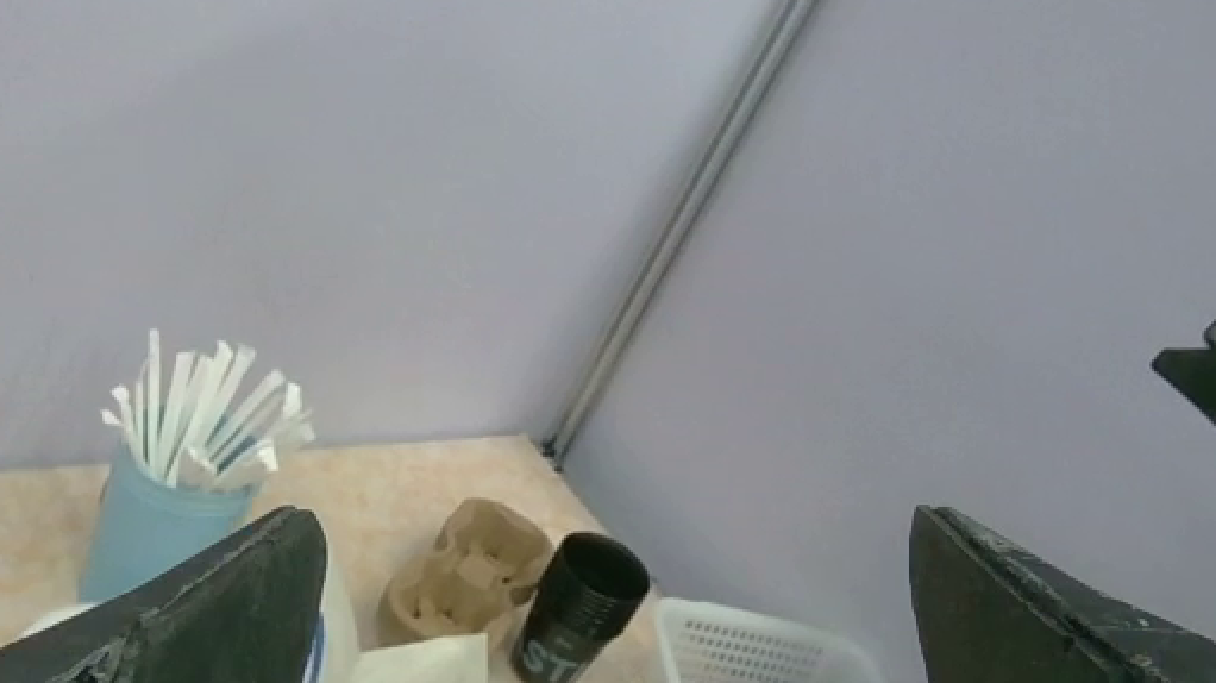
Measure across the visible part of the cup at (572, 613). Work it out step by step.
Physical span ~ 7.7 cm
Opposite edges: (537, 592), (613, 637)
Apparent span = sqrt((613 - 537)**2 + (637 - 592)**2) = 88 px
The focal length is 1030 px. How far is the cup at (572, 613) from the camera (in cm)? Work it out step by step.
Depth = focal length * physical span / apparent span = 1030 * 7.7 / 88 = 90.1 cm
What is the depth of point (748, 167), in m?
1.135
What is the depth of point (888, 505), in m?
1.030
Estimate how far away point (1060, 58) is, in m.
0.898
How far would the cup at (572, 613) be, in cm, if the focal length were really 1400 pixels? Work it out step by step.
Depth = focal length * physical span / apparent span = 1400 * 7.7 / 88 = 122.5 cm
